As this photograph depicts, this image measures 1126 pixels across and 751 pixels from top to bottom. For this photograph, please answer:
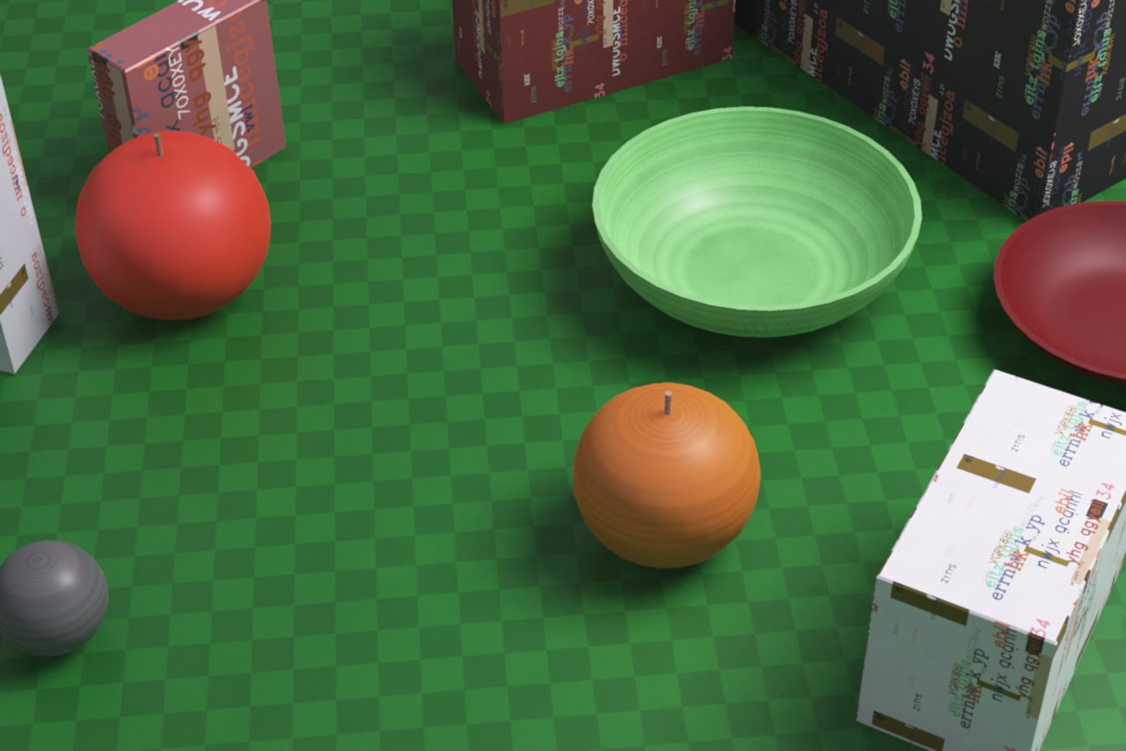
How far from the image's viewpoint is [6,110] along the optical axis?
0.817 m

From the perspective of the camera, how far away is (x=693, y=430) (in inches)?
29.29

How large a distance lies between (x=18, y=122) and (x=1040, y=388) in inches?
21.07

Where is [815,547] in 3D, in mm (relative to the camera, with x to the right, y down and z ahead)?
(99, 67, 788)

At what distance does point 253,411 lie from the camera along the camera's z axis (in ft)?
2.783

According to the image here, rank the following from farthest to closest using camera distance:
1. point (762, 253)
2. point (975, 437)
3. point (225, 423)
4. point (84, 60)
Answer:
point (84, 60), point (762, 253), point (225, 423), point (975, 437)

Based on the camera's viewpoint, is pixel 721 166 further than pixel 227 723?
Yes

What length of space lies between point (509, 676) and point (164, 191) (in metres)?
0.258

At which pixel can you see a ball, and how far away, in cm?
[51, 598], 72.5 cm

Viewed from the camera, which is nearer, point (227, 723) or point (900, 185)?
point (227, 723)

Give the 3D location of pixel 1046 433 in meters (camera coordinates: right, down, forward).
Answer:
(0.173, 0.021, 0.719)

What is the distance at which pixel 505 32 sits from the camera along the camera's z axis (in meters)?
0.958

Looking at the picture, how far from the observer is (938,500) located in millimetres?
696

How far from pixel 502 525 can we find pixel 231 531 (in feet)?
0.353

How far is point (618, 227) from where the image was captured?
0.900m

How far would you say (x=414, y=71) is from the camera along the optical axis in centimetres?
102.9

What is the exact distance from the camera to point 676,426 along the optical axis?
0.744 metres

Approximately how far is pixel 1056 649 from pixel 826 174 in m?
0.331
